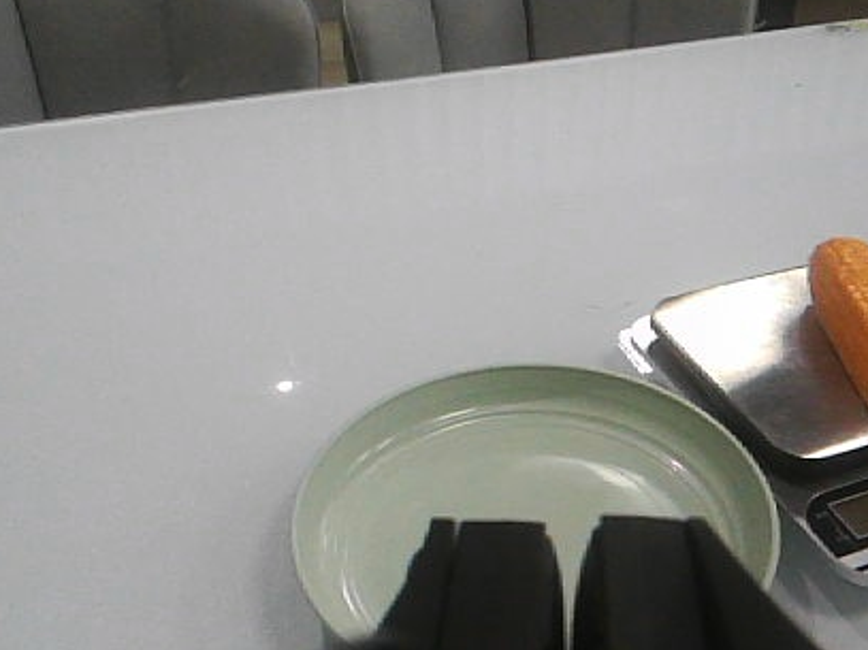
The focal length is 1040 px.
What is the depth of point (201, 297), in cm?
61.2
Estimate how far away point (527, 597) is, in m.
0.097
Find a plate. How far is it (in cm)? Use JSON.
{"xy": [557, 446], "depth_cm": 49.6}
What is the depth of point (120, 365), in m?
0.554
